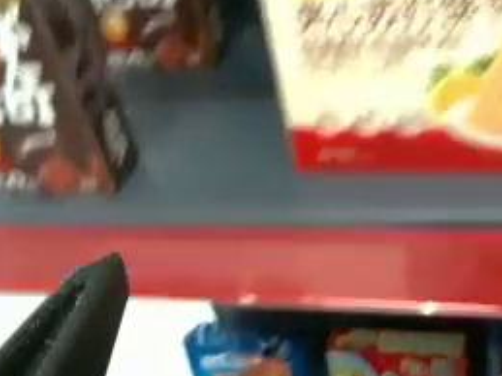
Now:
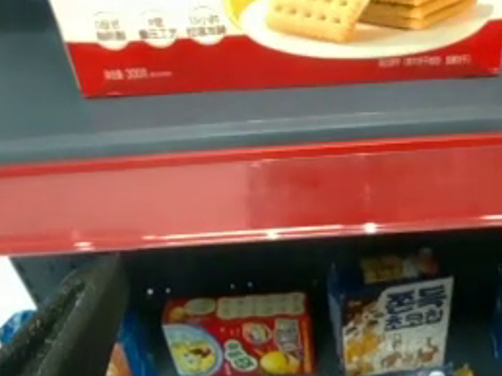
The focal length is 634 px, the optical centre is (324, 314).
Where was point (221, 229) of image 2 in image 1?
[406, 301]
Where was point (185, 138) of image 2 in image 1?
[383, 219]
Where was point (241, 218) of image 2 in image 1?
[425, 292]
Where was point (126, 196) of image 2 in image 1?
[327, 264]
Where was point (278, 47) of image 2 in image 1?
[476, 140]
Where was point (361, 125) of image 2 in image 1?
out of view
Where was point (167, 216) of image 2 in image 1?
[360, 284]
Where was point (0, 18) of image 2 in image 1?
[231, 88]
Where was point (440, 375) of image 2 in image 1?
out of view
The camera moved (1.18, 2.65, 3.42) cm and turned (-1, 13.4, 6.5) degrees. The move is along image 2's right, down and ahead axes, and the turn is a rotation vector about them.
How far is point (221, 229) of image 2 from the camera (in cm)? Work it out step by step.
Match in image 1: (406, 301)
Lens distortion: small
Corrected for the turn = (406, 301) rotated by (1, -13.4, -6.5) degrees = (255, 289)
Parallax in y = 289 − 229 = 60 px
Pixels from centre = 289 − 314 = -25 px
Depth = (focal length × move down − pixels from centre × move ahead) / parallax = (634 × 2.65 − (-25) × 3.42) / 60 = (1680.1 − (-85.5)) / 60 = 1765.6 / 60 = 29.4 cm
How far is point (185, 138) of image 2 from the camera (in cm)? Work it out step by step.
Match in image 1: (383, 219)
Lens distortion: small
Corrected for the turn = (383, 219) rotated by (1, -13.4, -6.5) degrees = (222, 209)
Parallax in y = 209 − 138 = 71 px
Pixels from centre = 209 − 314 = -105 px
Depth = (focal length × move down − pixels from centre × move ahead) / parallax = (634 × 2.65 − (-105) × 3.42) / 71 = (1680.1 − (-359.1)) / 71 = 2039.2 / 71 = 28.7 cm
